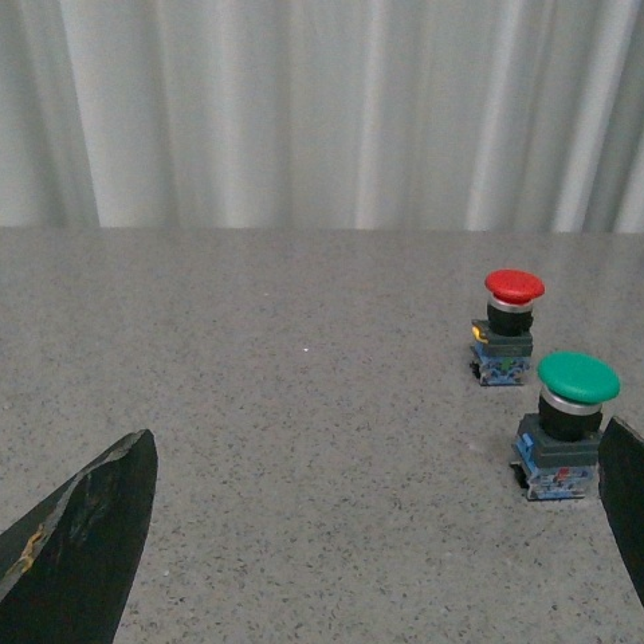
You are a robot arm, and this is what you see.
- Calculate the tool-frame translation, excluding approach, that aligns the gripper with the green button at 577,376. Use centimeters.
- Right by 11.6cm, down by 8.3cm
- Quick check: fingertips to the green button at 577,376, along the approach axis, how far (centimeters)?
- 13.4cm
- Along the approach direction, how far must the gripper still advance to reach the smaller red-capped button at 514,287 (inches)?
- 9.2in
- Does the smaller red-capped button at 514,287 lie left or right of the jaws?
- Right
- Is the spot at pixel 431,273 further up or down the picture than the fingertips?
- Up
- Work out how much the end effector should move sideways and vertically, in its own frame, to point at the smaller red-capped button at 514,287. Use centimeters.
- Right by 11.7cm, down by 8.2cm
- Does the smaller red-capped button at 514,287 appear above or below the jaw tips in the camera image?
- Above
